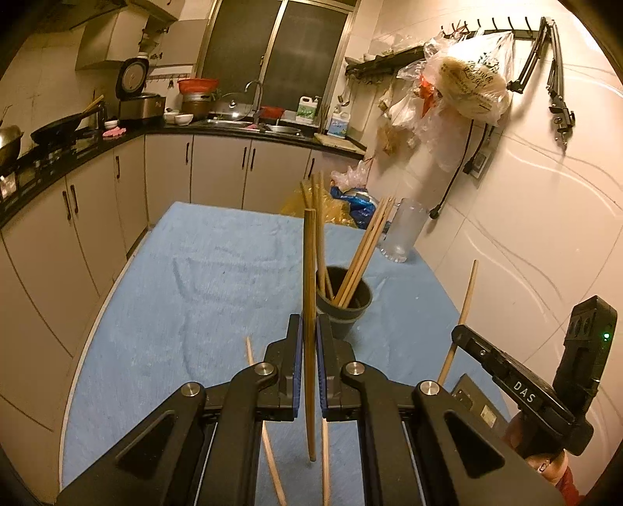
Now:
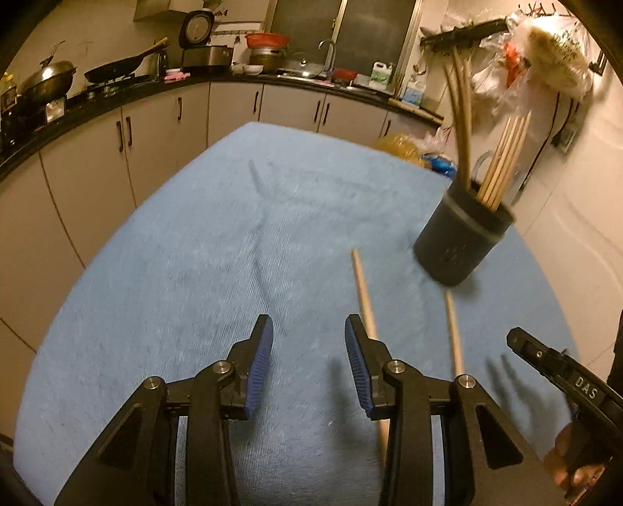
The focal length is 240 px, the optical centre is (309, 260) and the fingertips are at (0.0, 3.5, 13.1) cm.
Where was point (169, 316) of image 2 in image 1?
[143, 395]
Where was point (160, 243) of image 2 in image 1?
[123, 347]
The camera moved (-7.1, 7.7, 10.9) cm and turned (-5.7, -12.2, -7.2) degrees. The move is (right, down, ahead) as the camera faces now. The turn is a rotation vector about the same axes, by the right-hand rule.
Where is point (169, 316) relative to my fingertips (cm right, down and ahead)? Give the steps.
Match in image 1: (143, 395)
Lens distortion: too large to triangulate
Estimated depth ~ 14.2 cm
Right of the camera ~ -9.7 cm
Down from the camera ~ 3.9 cm
Offset = (right, down, depth) - fingertips = (-9.7, 3.9, 14.2) - (0.0, 3.5, 13.1) = (-9.7, 0.4, 1.1) cm
Between the fingers? no
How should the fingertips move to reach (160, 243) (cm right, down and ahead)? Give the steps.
Match in image 1: (123, 347)
Lens distortion: too large to triangulate
Estimated depth ~ 18.3 cm
Right of the camera ~ -13.3 cm
Down from the camera ~ -1.5 cm
Offset = (right, down, depth) - fingertips = (-13.3, -1.5, 18.3) - (0.0, 3.5, 13.1) = (-13.3, -5.0, 5.2) cm
Between the fingers? no
